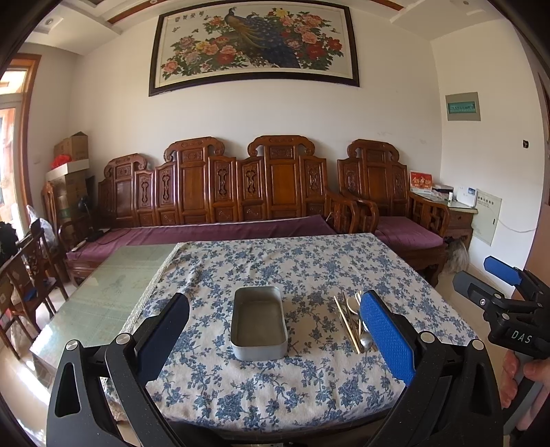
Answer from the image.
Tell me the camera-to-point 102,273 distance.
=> about 69 centimeters
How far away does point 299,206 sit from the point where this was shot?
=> about 163 centimeters
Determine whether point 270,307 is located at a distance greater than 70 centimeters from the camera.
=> nope
